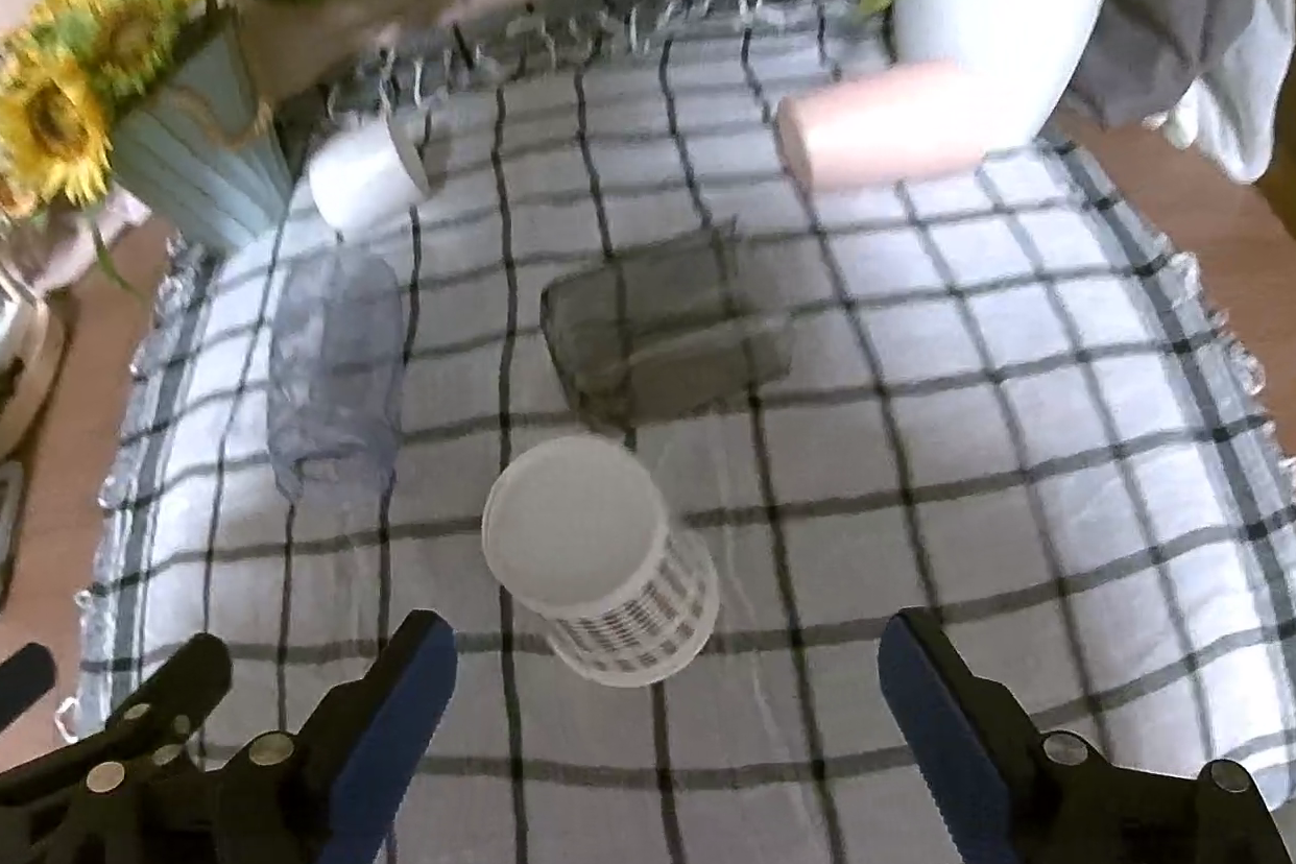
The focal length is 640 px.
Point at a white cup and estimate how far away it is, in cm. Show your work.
Position in the image: (583, 540)
Edge pixels: (537, 613), (667, 509)
Apparent size = √((667 − 537)² + (613 − 509)²) = 166 px
Actual size ≈ 4.6 cm
Distance = focal length × actual size / apparent size = 640 × 4.6 / 166 = 17.7 cm
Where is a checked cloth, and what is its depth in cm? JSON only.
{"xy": [1018, 431], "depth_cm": 26.9}
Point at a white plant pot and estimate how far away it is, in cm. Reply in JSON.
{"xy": [1001, 7], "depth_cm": 26.0}
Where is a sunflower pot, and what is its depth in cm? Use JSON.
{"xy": [200, 153], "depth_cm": 32.0}
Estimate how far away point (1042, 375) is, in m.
0.280
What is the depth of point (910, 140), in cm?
30.6
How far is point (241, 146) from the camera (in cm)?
34.3
